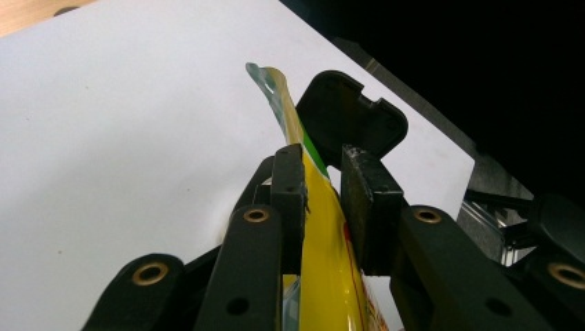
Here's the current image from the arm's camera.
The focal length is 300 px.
How far does the camera sit from the spot at [197, 246]?
Answer:
The estimated depth of the spot at [197, 246] from the camera is 0.266 meters.
From the camera's viewpoint, is the spot at [134, 21] closer in than the spot at [369, 173]? Reply YES or NO.
Answer:
NO
What's the camera depth reading for the spot at [91, 186]?
Answer:
The spot at [91, 186] has a depth from the camera of 0.256 meters.
The spot at [523, 218] is it farther from camera than the spot at [184, 93]? Reply YES or NO.
Answer:
YES
How far does the spot at [471, 199] lie from the point of view of this shot?
Answer:
Seen from the camera, the spot at [471, 199] lies at a depth of 1.311 meters.
